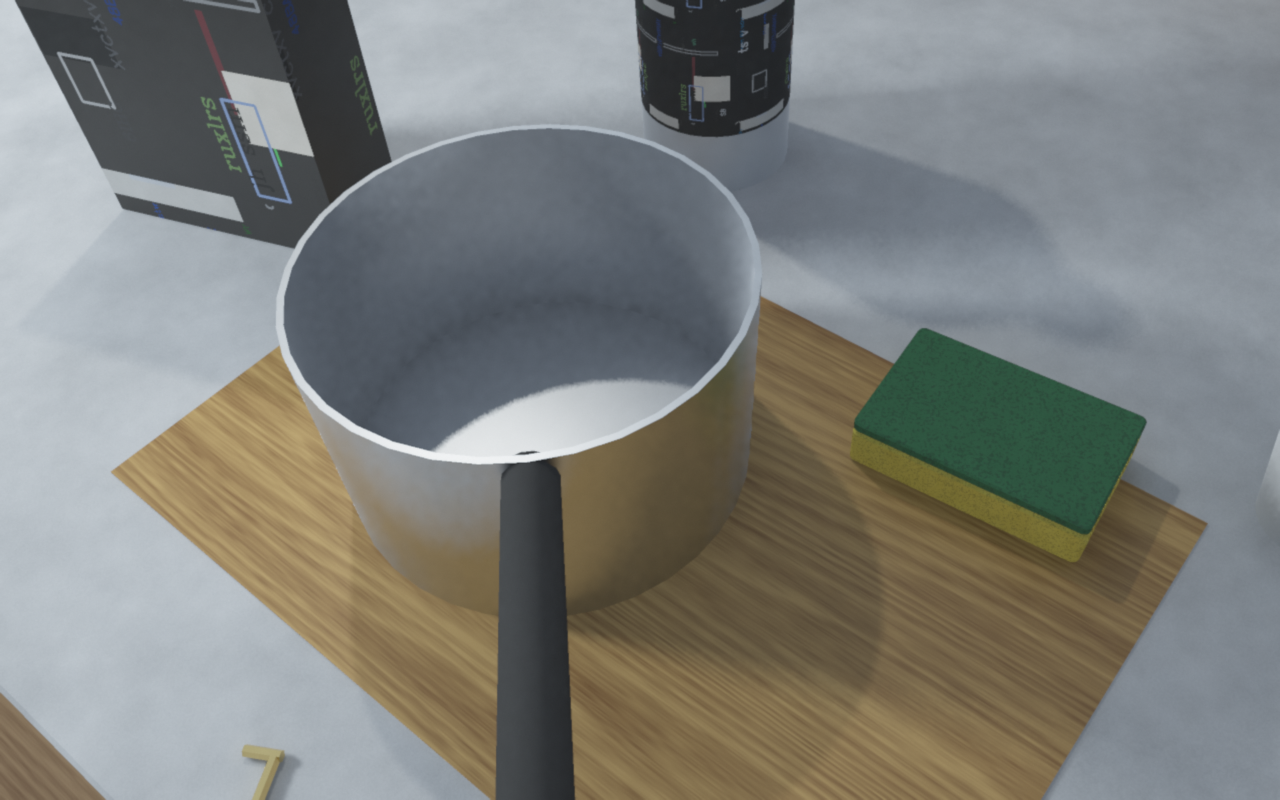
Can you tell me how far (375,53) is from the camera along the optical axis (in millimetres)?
794

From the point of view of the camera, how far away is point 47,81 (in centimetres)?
79.4

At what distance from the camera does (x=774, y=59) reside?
622 millimetres

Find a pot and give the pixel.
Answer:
[539,352]

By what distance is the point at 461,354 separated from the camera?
1.951 ft

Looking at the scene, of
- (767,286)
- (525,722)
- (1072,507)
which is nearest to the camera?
(525,722)

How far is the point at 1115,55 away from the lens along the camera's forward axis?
74.3 cm

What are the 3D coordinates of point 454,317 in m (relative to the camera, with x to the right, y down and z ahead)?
(-0.098, -0.044, 0.601)

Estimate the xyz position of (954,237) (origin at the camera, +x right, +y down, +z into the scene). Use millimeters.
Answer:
(176, -91, 639)

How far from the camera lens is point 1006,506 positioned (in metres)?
0.50

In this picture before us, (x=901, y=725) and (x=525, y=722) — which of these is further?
(x=901, y=725)

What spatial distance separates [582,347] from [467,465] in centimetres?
19.4

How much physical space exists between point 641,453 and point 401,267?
0.20 meters

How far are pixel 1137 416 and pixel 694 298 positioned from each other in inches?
8.35

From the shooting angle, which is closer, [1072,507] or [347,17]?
[1072,507]

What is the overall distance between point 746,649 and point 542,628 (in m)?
0.16

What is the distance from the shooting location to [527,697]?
327 millimetres

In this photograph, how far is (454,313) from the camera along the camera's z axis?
0.60 metres
